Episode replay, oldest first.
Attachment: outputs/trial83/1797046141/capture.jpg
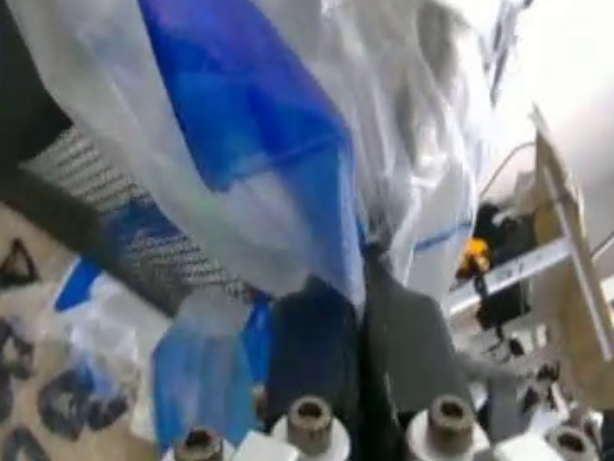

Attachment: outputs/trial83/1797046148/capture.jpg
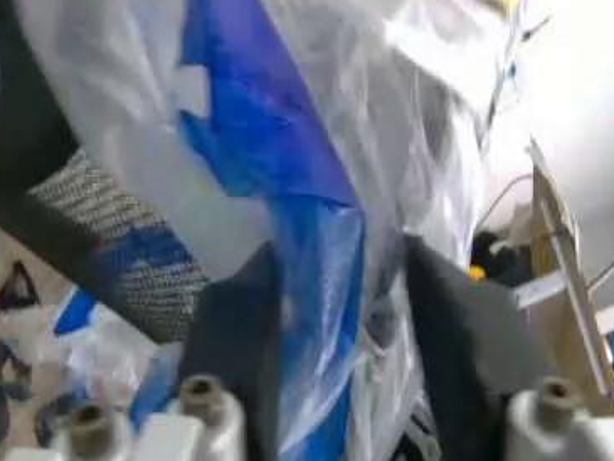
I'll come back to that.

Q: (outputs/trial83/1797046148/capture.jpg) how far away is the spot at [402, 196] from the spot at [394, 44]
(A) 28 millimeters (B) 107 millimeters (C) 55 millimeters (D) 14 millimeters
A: A
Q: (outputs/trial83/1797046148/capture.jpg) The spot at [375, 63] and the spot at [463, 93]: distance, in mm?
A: 24 millimeters
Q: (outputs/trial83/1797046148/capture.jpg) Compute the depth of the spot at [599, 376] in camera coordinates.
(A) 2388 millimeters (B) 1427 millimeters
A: B
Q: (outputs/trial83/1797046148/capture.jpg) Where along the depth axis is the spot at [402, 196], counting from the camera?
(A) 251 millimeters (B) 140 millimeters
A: B
